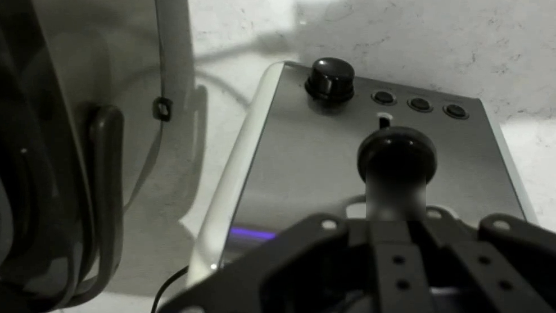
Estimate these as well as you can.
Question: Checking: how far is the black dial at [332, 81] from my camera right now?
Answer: 22.8 centimeters

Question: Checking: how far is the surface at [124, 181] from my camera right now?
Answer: 24.2 centimeters

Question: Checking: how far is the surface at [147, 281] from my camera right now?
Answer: 51.6 centimeters

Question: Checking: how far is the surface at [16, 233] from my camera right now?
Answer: 18.8 centimeters

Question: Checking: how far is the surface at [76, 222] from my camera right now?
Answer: 20.9 centimeters

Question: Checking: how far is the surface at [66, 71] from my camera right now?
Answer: 16.9 centimeters

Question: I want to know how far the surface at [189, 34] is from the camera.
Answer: 28.7 centimeters

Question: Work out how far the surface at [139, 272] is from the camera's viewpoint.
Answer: 50.5 centimeters

